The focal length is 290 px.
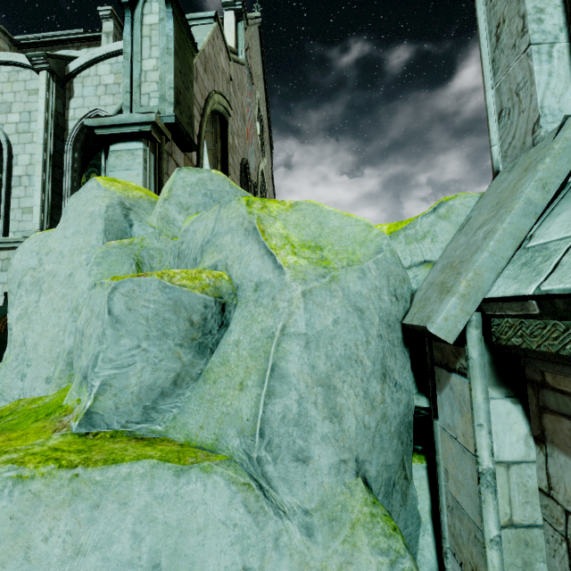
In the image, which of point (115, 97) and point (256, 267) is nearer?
point (256, 267)

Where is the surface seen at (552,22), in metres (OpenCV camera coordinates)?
(2.15, -2.11, 2.29)

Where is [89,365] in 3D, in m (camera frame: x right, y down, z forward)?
(-1.50, 0.61, 2.18)

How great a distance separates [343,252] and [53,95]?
13.2 m

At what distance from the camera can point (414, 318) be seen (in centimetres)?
229

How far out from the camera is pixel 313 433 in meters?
1.95

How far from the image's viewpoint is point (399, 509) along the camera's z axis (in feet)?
8.23

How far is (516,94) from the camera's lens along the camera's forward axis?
2.47 m

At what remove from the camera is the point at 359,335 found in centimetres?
220

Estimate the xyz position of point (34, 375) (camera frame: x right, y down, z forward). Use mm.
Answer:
(-3007, 1073, 3418)

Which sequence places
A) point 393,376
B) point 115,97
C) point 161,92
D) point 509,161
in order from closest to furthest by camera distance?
point 393,376, point 509,161, point 161,92, point 115,97

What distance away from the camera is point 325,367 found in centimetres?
205

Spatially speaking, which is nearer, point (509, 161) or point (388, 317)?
point (388, 317)

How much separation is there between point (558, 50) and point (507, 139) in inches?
25.7

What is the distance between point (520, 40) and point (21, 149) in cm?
1449

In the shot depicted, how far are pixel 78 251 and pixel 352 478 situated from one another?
13.1 feet

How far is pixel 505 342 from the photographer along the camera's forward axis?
182cm

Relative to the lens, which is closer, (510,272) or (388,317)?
(510,272)

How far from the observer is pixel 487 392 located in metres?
1.91

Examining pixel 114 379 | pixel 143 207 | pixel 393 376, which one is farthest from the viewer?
pixel 143 207

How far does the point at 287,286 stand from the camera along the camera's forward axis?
213 centimetres

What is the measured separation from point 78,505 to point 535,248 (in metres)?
3.03

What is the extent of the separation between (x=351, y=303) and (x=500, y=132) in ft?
7.31
